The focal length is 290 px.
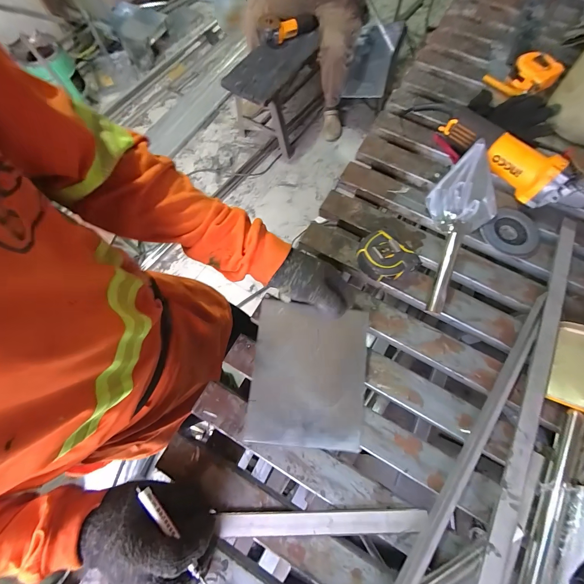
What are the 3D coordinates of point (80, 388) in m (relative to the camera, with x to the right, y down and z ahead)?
(-0.177, 0.081, 0.239)

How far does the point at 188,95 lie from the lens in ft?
5.887

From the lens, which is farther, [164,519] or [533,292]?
[533,292]

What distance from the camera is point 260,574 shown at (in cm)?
33.2

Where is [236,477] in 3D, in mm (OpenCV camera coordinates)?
(-71, 238, 365)

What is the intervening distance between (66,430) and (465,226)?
0.592 metres

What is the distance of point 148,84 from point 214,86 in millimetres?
488

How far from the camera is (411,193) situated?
0.516 m

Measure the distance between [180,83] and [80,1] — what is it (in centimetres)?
65.7

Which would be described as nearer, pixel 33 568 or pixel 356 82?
pixel 33 568

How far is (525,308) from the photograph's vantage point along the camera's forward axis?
444 millimetres

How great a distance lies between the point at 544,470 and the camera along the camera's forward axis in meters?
0.361

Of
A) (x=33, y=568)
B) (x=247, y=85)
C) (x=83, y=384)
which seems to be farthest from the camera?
(x=247, y=85)

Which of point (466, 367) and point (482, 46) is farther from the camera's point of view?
point (482, 46)

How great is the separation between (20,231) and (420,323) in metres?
0.455

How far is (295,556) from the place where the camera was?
13.20 inches

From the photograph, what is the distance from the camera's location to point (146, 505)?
309 millimetres

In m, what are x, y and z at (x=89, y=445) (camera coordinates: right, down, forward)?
(-0.223, 0.169, 0.314)

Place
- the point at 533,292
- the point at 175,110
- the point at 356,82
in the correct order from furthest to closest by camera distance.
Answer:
the point at 175,110 → the point at 356,82 → the point at 533,292

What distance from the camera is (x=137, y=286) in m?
0.320

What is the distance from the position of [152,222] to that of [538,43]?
3.170 ft

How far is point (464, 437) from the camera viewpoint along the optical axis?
0.376 metres

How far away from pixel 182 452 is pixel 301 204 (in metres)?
1.423
